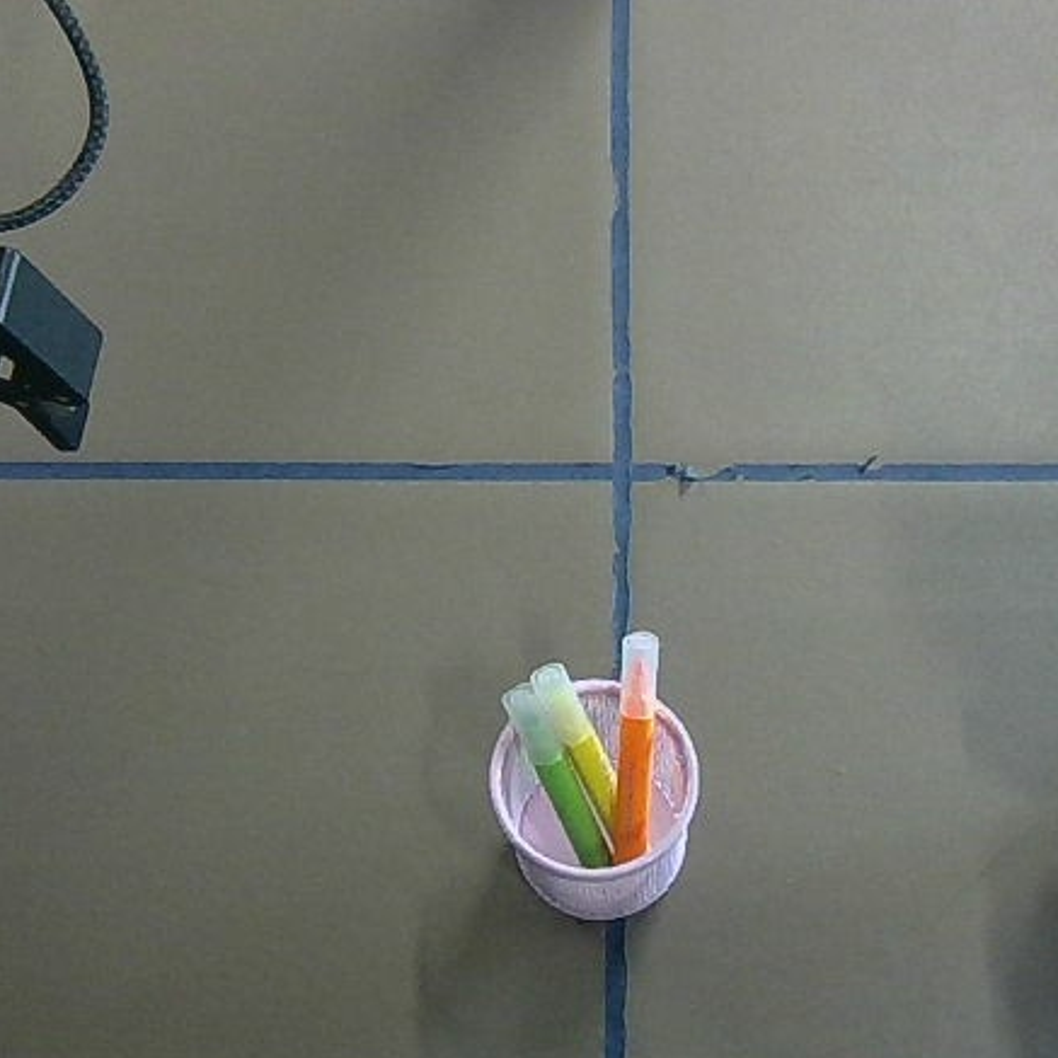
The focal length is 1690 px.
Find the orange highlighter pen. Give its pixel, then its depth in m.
(635, 703), 0.741 m
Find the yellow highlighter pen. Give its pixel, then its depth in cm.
(572, 717), 75.0 cm
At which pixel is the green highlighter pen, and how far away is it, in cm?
(526, 713), 73.6 cm
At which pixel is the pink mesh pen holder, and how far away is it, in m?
(599, 700), 0.758 m
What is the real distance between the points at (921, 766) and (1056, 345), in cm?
25.9
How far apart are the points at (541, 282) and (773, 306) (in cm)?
13.0
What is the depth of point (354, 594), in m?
0.872
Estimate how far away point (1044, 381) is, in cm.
92.5
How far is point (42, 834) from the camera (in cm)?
82.5
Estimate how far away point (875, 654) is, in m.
0.862
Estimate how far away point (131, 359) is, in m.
0.924
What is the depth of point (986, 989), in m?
0.801
